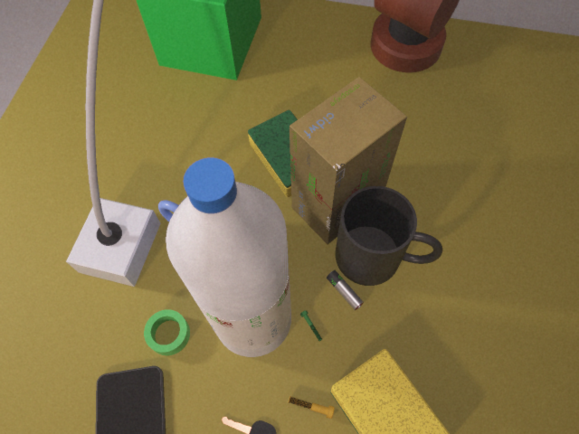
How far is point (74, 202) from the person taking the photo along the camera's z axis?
648 millimetres

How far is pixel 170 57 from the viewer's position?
722 mm

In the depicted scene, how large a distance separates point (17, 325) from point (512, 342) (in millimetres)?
560

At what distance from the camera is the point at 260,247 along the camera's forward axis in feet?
1.116

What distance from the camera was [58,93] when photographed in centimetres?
72.8

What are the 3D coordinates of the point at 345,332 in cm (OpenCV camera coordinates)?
(6.3, 13.0, 56.7)

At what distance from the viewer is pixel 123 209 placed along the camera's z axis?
0.597 metres

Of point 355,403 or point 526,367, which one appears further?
point 526,367

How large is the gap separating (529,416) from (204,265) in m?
0.400

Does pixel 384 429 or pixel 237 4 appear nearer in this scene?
pixel 384 429

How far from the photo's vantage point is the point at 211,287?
1.137 feet

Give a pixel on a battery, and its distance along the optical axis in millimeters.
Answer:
(345, 290), 574 millimeters

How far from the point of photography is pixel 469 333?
56.4 cm

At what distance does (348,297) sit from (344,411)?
122 millimetres

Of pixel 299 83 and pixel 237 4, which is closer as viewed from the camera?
pixel 237 4

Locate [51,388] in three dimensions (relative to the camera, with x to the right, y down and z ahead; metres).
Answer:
(-0.259, 0.186, 0.546)

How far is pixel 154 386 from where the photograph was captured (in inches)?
21.13

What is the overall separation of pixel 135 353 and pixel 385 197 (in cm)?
32.7

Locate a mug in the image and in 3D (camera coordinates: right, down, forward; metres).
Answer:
(379, 231), at (0.110, 0.017, 0.617)
